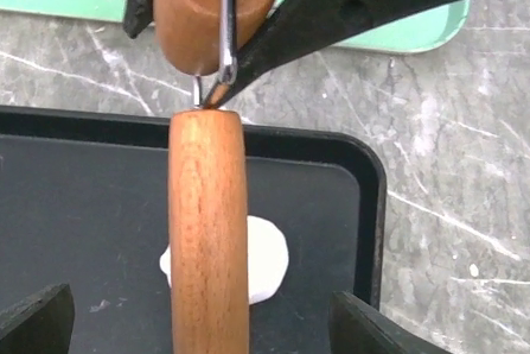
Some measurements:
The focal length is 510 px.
[request] If pixel size alone were used to judge real size, would that method overestimate or underestimate the soft white dough relative to the brown wooden roller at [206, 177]?
[reply] underestimate
[request] If I tell someone to run a cable straight from the camera to one object, which needs less cable, the soft white dough or the brown wooden roller?
[reply] the brown wooden roller
[request] To crop the brown wooden roller out of the photo while keeping the soft white dough, which edge should you trim from: bottom or top?
[reply] top
